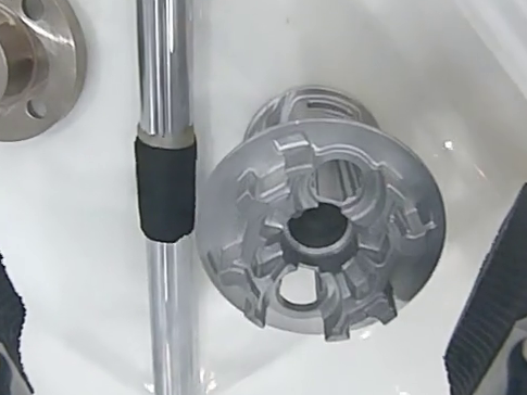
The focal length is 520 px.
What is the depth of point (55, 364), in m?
0.225
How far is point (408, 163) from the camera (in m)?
0.113
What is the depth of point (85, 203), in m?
0.196
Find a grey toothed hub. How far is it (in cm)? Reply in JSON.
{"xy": [322, 224], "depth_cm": 11.6}
